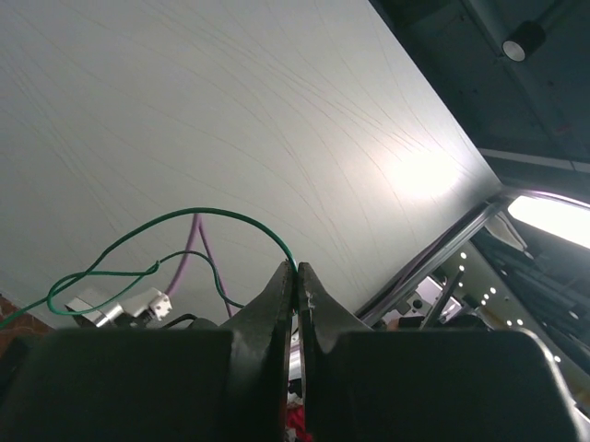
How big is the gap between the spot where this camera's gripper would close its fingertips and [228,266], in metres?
0.683

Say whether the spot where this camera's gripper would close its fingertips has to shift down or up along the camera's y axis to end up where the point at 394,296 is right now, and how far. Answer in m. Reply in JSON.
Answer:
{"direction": "down", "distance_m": 0.158}

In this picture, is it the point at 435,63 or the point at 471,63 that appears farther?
the point at 435,63

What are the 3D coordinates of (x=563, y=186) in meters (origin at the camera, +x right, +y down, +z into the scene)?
(1.669, -0.224, 2.225)

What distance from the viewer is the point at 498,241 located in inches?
144.63

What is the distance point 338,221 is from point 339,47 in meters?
0.355

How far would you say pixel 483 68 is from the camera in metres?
2.468

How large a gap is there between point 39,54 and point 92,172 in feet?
0.738

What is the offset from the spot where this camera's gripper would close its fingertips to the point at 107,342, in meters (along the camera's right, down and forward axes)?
(-0.012, -0.006, -0.116)

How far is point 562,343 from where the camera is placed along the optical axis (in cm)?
380.6

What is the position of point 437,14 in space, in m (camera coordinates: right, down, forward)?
(0.992, -1.462, 2.506)

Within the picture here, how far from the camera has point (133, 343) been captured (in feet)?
0.112

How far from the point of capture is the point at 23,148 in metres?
0.692

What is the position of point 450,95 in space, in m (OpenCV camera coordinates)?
(1.289, -1.063, 2.994)

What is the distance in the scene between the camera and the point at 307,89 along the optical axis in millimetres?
715

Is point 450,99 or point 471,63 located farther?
point 450,99

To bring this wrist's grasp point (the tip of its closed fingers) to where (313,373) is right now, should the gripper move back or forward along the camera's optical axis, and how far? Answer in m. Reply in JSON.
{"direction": "back", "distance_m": 0.101}

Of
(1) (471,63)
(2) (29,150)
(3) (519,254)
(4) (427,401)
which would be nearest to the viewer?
(4) (427,401)

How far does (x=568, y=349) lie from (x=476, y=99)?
2.918m

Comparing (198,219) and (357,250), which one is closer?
(198,219)

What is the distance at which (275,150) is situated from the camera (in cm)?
74.4

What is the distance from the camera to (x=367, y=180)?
0.782m

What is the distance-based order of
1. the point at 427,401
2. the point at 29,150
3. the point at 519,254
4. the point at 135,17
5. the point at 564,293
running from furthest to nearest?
the point at 519,254, the point at 564,293, the point at 29,150, the point at 135,17, the point at 427,401

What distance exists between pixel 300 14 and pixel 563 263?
3.273 meters

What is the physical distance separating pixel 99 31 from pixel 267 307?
0.753m

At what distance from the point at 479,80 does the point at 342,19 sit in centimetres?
235.0

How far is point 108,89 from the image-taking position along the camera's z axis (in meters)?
0.678
